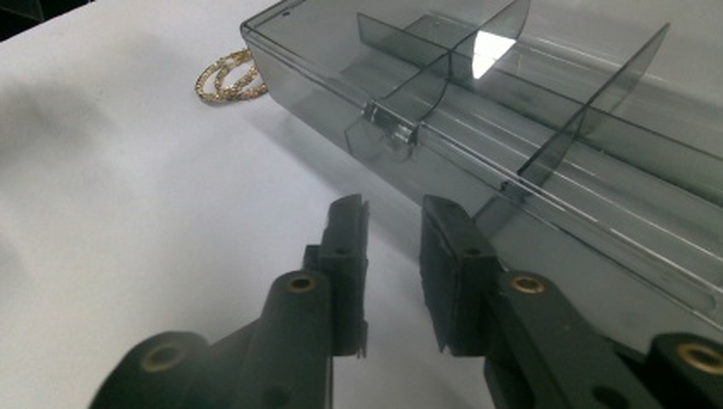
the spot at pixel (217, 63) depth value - 0.23 m
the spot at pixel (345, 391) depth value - 0.11 m
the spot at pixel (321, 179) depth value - 0.16 m
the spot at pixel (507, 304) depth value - 0.06 m
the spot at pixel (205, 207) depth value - 0.16 m
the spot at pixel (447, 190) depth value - 0.10 m
